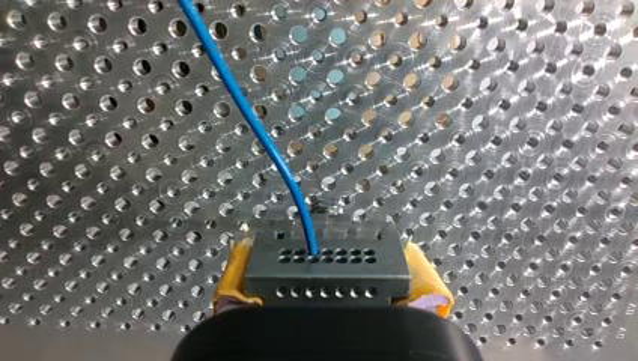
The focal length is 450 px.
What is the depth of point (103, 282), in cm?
29.3
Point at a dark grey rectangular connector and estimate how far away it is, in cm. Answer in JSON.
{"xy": [357, 274], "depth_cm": 11.1}
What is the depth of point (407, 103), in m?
0.245
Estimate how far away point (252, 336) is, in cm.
7.8
